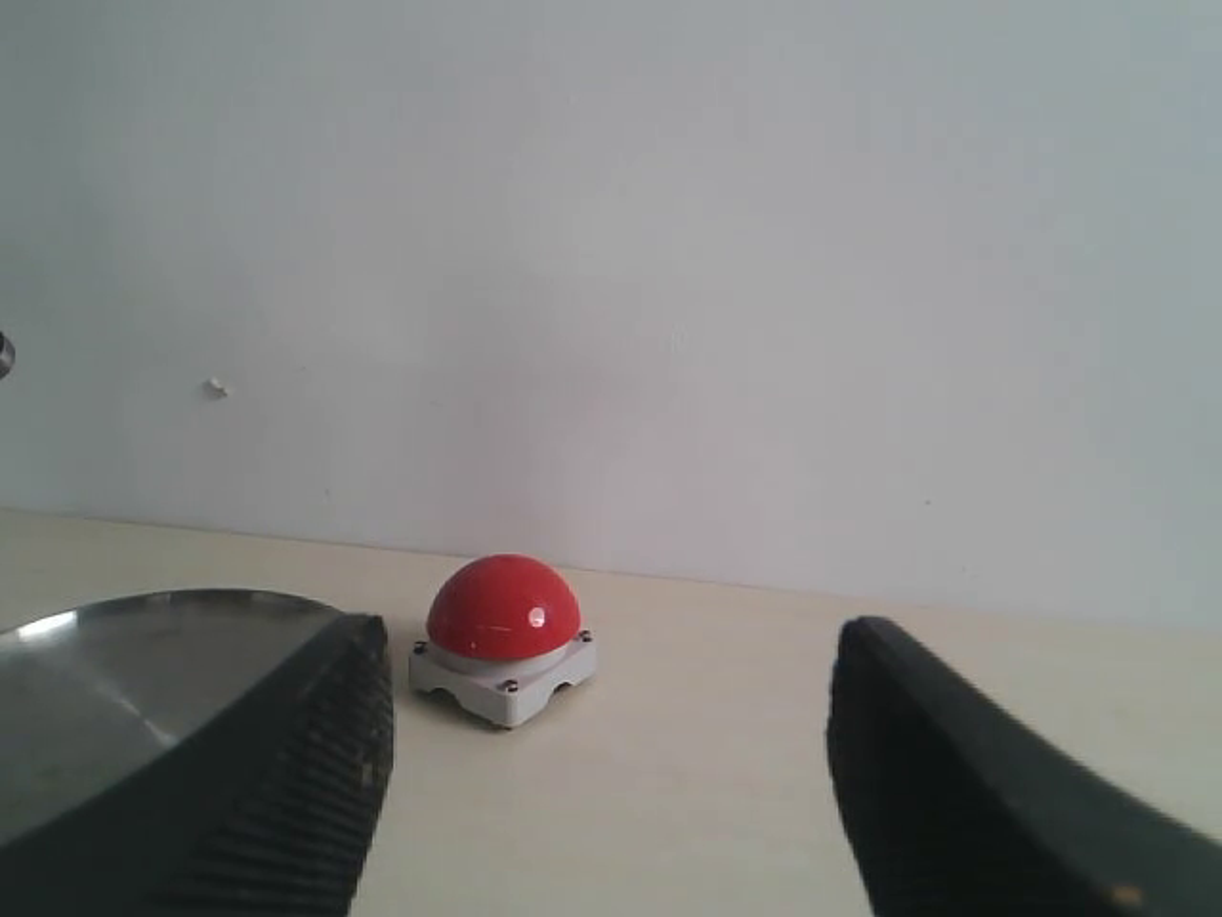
The breadth of the red button is about 8.4 cm.
Along the camera's viewing axis, the red button is 52.7 cm out.
